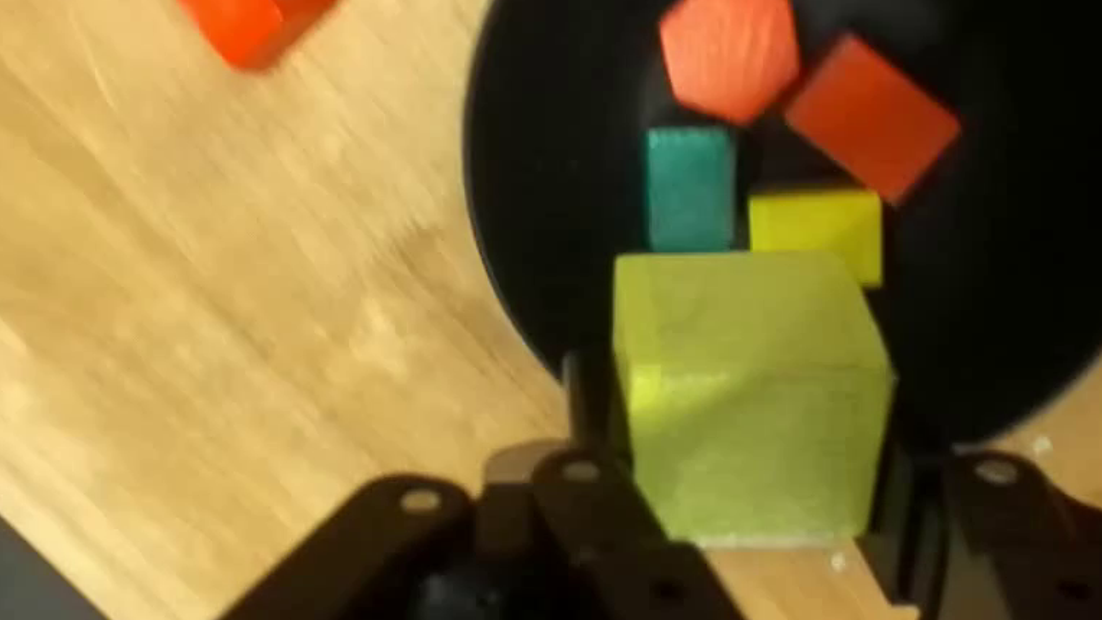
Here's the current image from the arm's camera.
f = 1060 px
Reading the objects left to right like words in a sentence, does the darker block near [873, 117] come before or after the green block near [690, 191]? after
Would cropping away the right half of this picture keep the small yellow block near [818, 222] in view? no
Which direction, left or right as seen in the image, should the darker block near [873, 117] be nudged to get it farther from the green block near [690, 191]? right
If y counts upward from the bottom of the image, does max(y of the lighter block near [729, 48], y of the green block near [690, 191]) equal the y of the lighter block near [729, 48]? yes
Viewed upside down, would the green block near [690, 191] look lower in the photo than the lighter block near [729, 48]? no
